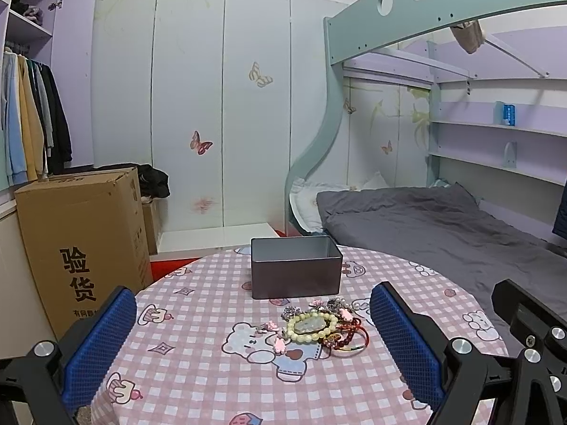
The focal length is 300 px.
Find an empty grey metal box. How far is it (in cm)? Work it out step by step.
Pixel: (295, 267)
Edges: (251, 269), (341, 265)
Size in pixels = sqrt((341 - 251)^2 + (269 - 265)^2) = 90 px
Physical size ≈ 13.9 cm
Depth = focal length * physical size / size in pixels = 300 * 13.9 / 90 = 46.3 cm
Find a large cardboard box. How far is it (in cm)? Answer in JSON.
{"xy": [86, 239], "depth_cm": 87.8}
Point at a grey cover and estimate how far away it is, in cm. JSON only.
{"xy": [465, 239], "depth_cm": 102.7}
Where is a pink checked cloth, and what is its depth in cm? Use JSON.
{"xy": [233, 391], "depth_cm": 26.3}
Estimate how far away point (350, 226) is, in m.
1.283
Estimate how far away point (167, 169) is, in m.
1.575
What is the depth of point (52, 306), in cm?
91.0
